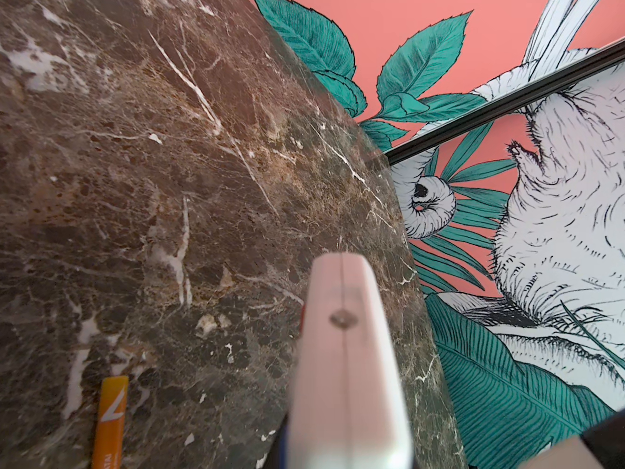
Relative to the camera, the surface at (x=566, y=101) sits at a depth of 68cm.
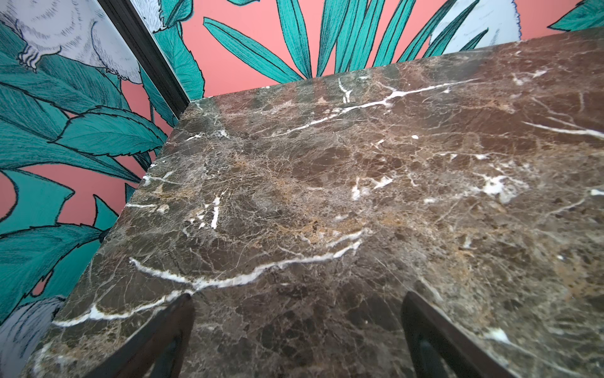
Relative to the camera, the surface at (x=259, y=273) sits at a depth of 18cm.
